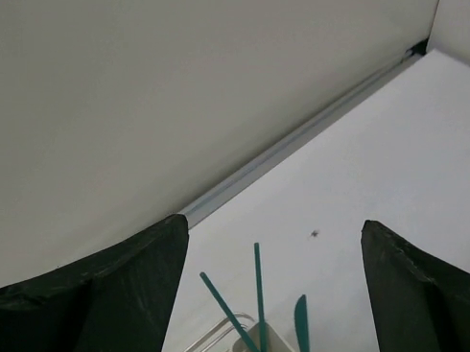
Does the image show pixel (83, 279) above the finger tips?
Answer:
no
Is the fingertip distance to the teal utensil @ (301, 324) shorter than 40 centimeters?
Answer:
yes
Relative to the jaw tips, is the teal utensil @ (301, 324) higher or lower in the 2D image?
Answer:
lower
